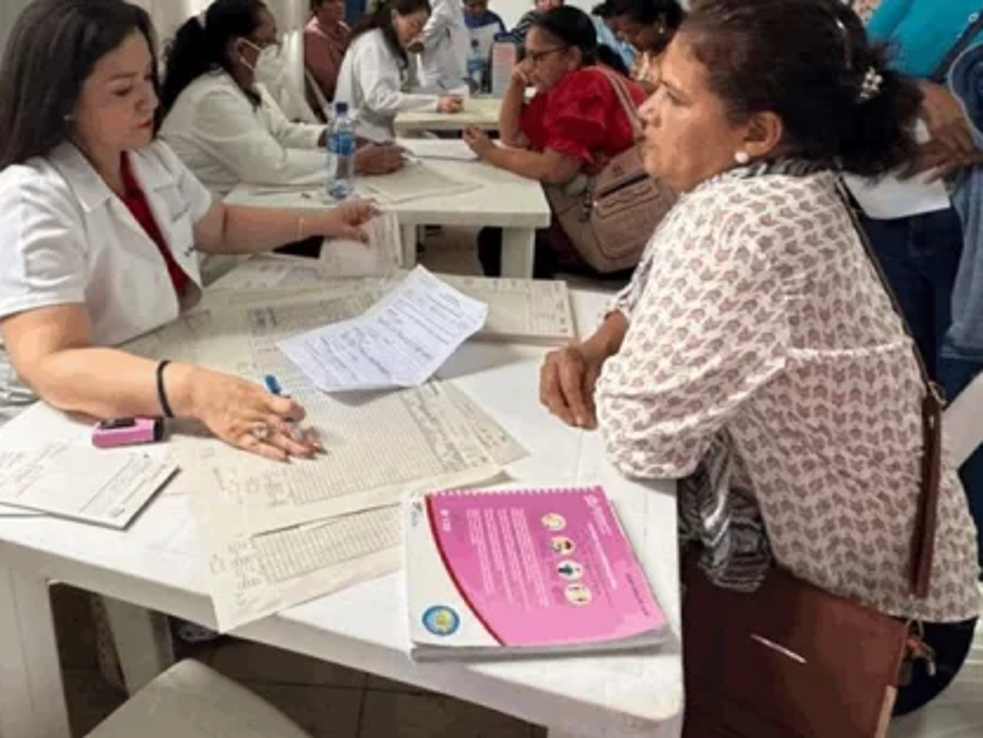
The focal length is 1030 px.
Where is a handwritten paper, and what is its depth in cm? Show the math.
Pixel: (390, 338)
Opposite edges: (302, 371), (484, 305)
Size in the image = sqrt((484 - 302)**2 + (371 - 305)**2) = 194 px
Actual size ~ 25.8 cm
Distance from the camera = focal length * actual size / size in the image = 1030 * 25.8 / 194 = 137.0 cm
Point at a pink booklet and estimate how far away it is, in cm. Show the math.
Pixel: (524, 574)
Opposite edges: (404, 559), (651, 590)
Size in the image = sqrt((651 - 404)**2 + (590 - 559)**2) = 249 px
Actual size ~ 22.7 cm
Distance from the camera = focal length * actual size / size in the image = 1030 * 22.7 / 249 = 93.9 cm
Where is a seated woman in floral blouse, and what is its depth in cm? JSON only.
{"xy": [776, 324], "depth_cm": 103.6}
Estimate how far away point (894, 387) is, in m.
1.07
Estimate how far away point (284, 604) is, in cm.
91.3
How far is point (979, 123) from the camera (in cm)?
155.4
